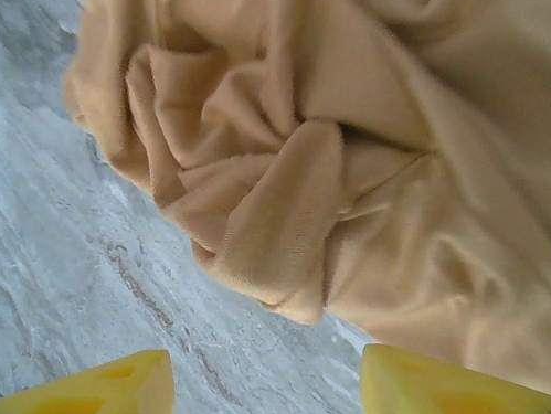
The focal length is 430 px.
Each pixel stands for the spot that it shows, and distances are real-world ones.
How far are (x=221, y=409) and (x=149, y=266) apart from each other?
82mm

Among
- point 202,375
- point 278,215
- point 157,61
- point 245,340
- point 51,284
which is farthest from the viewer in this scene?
point 51,284

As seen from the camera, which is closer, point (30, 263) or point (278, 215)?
point (278, 215)

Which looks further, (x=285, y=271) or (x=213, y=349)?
(x=213, y=349)

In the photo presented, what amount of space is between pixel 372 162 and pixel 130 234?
16.5cm

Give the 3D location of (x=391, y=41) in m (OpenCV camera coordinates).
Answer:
(0.027, -0.038, 0.099)

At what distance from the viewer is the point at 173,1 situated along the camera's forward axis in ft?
0.421

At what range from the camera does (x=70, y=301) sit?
0.963 feet

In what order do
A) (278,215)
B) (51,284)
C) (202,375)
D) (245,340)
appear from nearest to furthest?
1. (278,215)
2. (245,340)
3. (202,375)
4. (51,284)

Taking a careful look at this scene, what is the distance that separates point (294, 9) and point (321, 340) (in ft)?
0.399

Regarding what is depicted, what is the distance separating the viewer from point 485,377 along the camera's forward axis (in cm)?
7.5

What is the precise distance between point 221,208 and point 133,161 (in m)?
0.055

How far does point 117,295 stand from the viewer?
0.255 m

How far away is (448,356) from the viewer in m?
0.117

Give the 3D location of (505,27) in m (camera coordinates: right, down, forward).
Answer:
(0.051, -0.040, 0.096)

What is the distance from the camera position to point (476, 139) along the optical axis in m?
0.100

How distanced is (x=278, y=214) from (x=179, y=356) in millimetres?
156

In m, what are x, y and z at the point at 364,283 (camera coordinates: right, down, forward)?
(0.024, 0.021, 0.118)

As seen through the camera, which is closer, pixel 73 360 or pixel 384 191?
pixel 384 191

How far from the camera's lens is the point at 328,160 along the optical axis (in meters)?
0.105

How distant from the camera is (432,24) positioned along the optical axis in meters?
0.102

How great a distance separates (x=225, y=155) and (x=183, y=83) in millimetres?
27

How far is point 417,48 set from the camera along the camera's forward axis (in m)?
0.106
